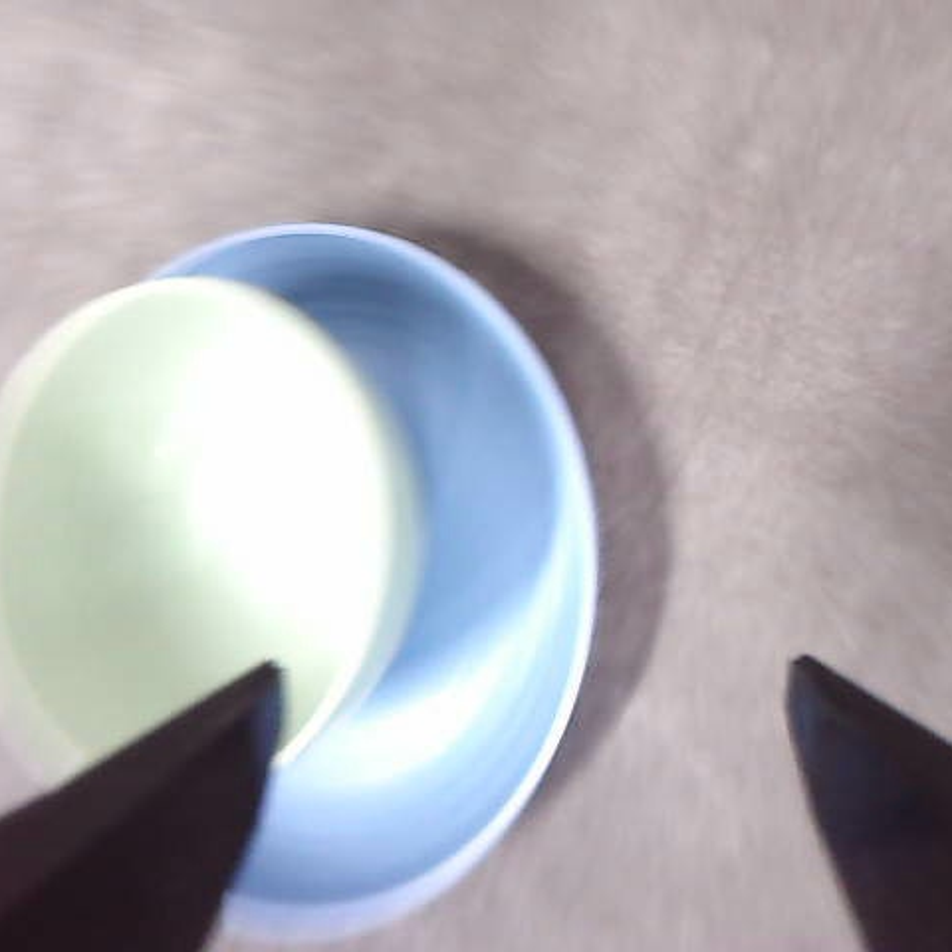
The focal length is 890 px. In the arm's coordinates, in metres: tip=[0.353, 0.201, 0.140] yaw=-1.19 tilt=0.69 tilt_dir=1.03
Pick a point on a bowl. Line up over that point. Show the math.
Bowl: at (173, 506)
Spot straight below the gripper: (734, 659)
Offset right in the image ~ -0.157 m
Offset up in the image ~ 0.040 m
Image right, in the arm's axes = (cos(yaw), sin(yaw)) = (cos(-1.19), sin(-1.19)) = (0.372, -0.928)
Image up, in the arm's axes = (-sin(yaw), cos(yaw)) = (0.928, 0.372)
Move = offset right * image right + offset up * image up = -0.157 * (0.372, -0.928) + 0.040 * (0.928, 0.372) = (-0.021, 0.161) m
Target = tip + move = (0.353, 0.201) + (-0.021, 0.161) = (0.332, 0.362) m
Distance to move = sqrt((-0.021)**2 + 0.161**2) = 0.162 m
Lined up to begin with (within 0.02 m)? 0.162 >= 0.02, so no
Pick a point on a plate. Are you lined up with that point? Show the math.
Plate: at (490, 595)
Spot straight below the gripper: (734, 659)
Offset right in the image ~ -0.062 m
Offset up in the image ~ 0.015 m
Image right, in the arm's axes = (cos(yaw), sin(yaw)) = (cos(-1.19), sin(-1.19)) = (0.372, -0.928)
Image up, in the arm's axes = (-sin(yaw), cos(yaw)) = (0.928, 0.372)
Move = offset right * image right + offset up * image up = -0.062 * (0.372, -0.928) + 0.015 * (0.928, 0.372) = (-0.009, 0.063) m
Target = tip + move = (0.353, 0.201) + (-0.009, 0.063) = (0.344, 0.264) m
Distance to move = sqrt((-0.009)**2 + 0.063**2) = 0.064 m
Lined up (within 0.02 m)? 0.064 >= 0.02, so no
